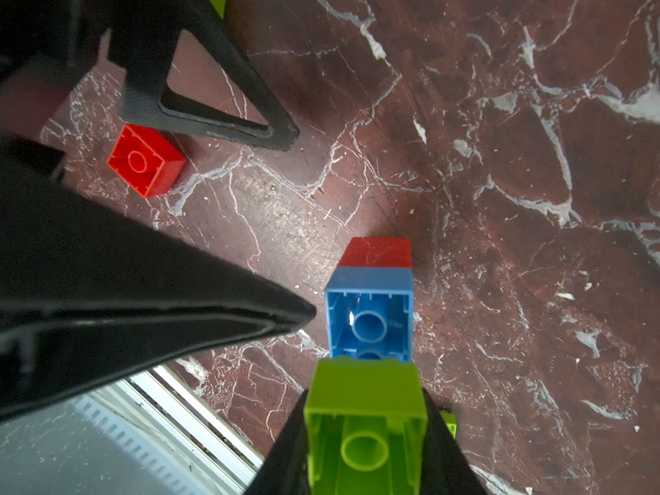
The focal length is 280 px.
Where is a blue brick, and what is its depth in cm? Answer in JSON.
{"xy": [367, 294], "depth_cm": 10.6}
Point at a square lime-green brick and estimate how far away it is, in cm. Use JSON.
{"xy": [365, 411], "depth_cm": 7.1}
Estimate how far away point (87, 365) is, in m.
0.068
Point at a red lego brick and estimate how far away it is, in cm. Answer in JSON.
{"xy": [147, 162], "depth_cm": 18.0}
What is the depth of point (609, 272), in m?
0.181
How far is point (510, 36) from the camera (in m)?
0.152
